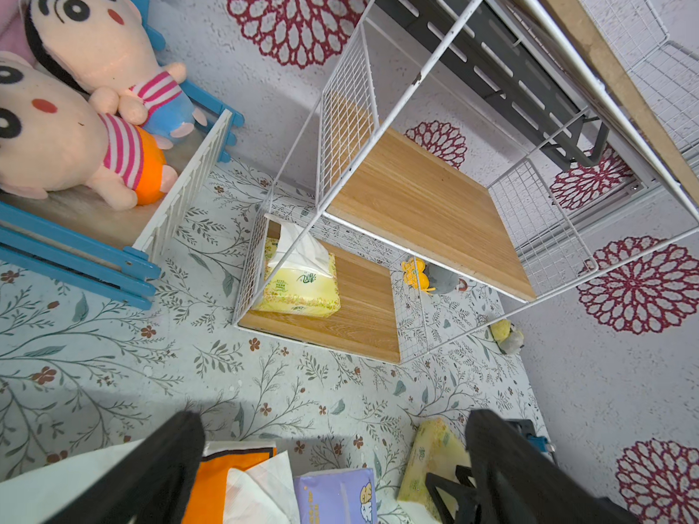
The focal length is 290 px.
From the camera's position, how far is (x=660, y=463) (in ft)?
1.92

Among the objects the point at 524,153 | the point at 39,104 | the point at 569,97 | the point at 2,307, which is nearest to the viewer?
the point at 39,104

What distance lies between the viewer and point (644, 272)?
2.248 feet

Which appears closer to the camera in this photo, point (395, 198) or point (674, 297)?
point (395, 198)

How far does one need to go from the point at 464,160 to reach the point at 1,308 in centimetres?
73.8

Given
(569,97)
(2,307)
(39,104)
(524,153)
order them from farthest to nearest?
(524,153) > (569,97) > (2,307) > (39,104)

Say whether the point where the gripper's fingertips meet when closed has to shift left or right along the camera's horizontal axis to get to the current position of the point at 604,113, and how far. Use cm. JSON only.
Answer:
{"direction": "right", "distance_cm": 17.5}

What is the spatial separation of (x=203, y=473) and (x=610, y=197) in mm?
969

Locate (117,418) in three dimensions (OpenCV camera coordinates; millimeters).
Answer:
(-230, 145, 286)

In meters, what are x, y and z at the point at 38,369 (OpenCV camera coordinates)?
(-0.295, 0.095, 0.271)

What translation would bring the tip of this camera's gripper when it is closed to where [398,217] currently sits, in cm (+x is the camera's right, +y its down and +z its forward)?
(4.9, -9.0, 19.2)

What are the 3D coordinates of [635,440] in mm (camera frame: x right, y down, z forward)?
(588, 344, 621)

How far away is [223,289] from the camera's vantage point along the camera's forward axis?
41.5 centimetres

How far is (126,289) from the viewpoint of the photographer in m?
0.32

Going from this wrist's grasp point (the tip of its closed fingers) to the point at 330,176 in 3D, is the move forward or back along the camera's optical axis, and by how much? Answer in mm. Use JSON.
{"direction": "forward", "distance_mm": 159}

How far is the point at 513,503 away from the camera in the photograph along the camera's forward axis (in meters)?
0.08

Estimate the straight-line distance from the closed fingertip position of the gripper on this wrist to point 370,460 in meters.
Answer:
0.38

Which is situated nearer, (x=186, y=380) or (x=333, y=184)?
(x=333, y=184)

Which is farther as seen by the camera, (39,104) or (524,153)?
(524,153)

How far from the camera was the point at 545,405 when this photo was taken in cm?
77.5

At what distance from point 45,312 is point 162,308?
10.4cm

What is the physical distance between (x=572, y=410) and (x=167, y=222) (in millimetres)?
923

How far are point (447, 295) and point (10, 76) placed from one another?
74.0 centimetres

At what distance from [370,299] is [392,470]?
9.72 inches

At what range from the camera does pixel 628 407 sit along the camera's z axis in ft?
2.11

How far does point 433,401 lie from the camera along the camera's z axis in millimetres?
531

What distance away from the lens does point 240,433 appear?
0.34 m
